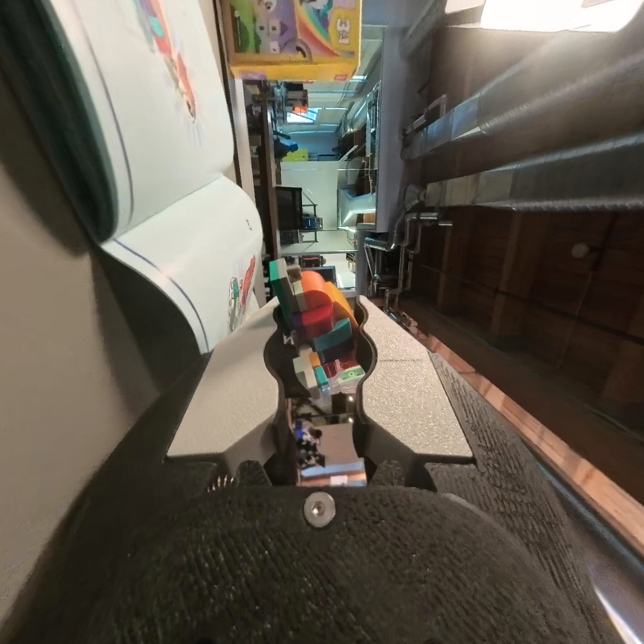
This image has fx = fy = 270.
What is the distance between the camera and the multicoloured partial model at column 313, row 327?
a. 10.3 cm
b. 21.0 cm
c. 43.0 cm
a
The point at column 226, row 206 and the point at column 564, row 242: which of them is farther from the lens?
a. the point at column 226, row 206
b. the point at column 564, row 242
b
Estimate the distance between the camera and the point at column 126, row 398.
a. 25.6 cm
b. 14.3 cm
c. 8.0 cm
c
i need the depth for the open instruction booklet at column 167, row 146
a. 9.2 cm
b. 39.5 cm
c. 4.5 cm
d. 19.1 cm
a
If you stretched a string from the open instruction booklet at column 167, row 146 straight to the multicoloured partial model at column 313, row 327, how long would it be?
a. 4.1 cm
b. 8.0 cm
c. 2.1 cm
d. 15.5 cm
b
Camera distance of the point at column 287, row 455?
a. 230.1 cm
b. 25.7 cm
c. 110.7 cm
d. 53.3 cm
b
